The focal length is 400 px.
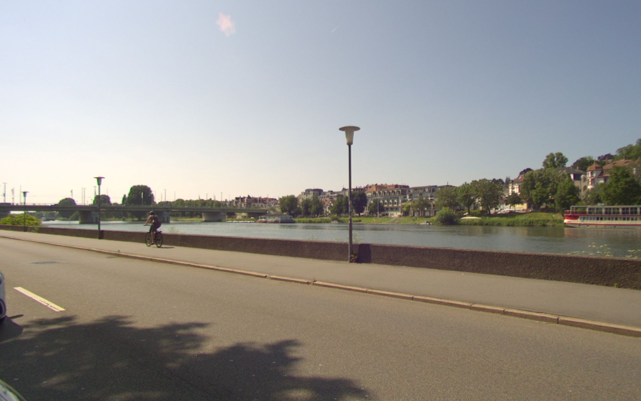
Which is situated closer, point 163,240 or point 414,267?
point 414,267

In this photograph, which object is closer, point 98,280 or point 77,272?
point 98,280

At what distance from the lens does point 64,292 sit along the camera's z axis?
8117 millimetres

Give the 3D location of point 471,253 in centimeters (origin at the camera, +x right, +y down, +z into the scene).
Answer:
(359, 121, 937)

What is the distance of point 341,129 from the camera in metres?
12.1

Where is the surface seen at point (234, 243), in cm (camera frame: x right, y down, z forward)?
(-345, 167, 1626)

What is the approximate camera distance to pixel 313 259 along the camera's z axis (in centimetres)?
1307

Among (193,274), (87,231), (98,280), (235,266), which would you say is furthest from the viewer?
(87,231)

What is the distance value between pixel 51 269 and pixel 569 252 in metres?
13.8

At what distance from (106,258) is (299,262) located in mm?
8975

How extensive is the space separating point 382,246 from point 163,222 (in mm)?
11751

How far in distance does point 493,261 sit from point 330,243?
506cm

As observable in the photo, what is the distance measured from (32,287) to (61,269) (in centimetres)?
361

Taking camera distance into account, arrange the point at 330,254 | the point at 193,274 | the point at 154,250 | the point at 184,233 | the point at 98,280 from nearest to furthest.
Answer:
the point at 98,280 → the point at 193,274 → the point at 330,254 → the point at 154,250 → the point at 184,233

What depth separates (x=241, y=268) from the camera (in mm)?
11344

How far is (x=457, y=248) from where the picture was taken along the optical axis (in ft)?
32.5

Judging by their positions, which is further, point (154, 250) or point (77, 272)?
point (154, 250)

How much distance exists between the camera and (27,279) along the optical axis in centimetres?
1015

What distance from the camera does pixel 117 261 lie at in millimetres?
15034

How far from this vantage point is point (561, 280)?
8.02m

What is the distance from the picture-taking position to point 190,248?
18.7 metres

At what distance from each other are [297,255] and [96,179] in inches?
761

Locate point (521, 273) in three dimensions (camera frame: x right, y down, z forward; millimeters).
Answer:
(4392, 1544, 8585)
